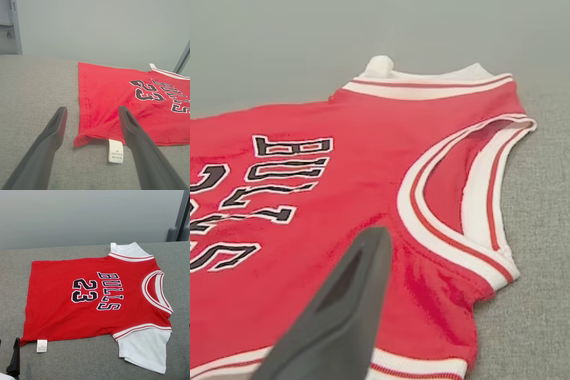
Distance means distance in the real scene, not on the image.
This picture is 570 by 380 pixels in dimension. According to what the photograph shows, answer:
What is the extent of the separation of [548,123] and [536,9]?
0.42 meters

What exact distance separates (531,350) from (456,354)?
0.103ft

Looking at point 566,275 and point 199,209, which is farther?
point 199,209

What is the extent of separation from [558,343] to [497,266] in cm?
4.6

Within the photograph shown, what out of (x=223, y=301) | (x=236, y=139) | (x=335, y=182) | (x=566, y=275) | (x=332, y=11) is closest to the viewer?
(x=566, y=275)

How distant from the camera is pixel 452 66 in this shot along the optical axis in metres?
0.78

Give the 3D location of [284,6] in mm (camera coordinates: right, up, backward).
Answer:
(-138, 270, -795)

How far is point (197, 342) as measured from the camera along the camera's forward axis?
0.833 ft

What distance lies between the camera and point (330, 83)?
852 mm

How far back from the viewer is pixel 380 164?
34.6cm

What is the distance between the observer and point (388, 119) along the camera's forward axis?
402 mm

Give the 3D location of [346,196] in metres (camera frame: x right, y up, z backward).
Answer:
(-0.019, -0.004, -0.324)

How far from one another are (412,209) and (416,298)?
6.3 cm

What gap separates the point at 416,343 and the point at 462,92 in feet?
0.78

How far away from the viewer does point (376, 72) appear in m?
0.49

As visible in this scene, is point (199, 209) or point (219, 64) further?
point (219, 64)

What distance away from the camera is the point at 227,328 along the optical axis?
0.843 ft

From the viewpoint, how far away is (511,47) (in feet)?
2.44

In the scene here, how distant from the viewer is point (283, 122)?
0.45m

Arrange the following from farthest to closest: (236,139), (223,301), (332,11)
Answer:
(332,11), (236,139), (223,301)

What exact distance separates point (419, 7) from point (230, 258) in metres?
0.54

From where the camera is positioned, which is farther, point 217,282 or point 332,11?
point 332,11

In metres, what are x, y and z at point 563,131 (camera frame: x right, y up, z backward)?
(0.123, 0.039, -0.337)
